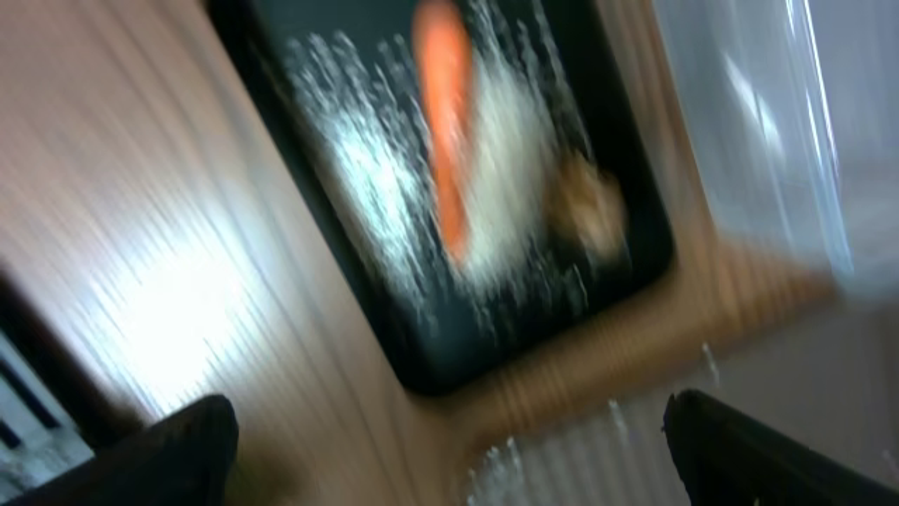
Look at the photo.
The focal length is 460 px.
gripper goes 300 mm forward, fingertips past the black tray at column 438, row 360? yes
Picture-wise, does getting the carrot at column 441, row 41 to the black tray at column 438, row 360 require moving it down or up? down
